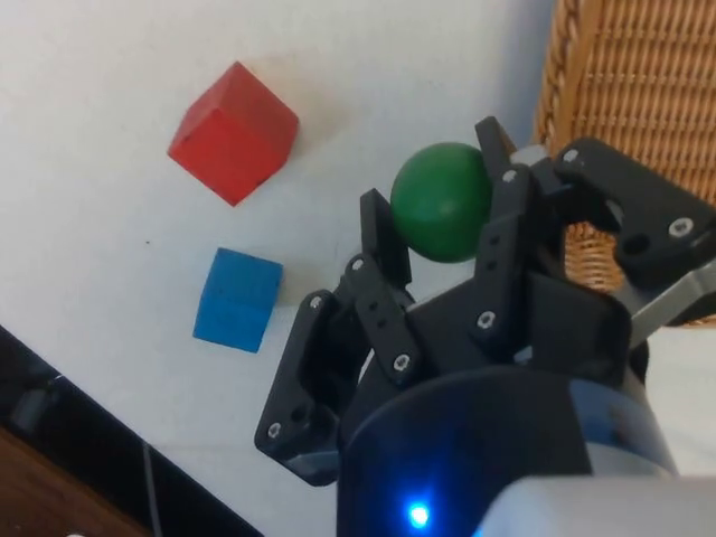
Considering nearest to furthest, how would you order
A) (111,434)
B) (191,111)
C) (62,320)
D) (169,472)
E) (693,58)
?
1. (693,58)
2. (191,111)
3. (62,320)
4. (111,434)
5. (169,472)

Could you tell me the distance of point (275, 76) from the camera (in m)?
0.398

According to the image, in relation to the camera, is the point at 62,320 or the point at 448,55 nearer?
the point at 448,55

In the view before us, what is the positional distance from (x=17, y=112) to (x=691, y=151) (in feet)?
1.337

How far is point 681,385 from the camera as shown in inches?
22.10

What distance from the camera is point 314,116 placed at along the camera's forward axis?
0.415 metres

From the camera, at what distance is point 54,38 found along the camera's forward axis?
393 mm

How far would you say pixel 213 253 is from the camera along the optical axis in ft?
1.645

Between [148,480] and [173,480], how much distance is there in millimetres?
32

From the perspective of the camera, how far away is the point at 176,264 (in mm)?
513

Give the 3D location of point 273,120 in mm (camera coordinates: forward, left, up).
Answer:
(392, 50, 92)

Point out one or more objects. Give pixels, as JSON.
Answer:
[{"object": "ball", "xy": [442, 201]}]

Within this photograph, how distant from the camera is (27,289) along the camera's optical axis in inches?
21.51

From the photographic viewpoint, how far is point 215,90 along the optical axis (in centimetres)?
38.8

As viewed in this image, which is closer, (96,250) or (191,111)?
(191,111)

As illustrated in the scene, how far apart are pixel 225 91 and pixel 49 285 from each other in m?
0.265

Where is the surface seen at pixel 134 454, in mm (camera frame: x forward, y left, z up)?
(826, 272, -210)

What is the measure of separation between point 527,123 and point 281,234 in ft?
0.603
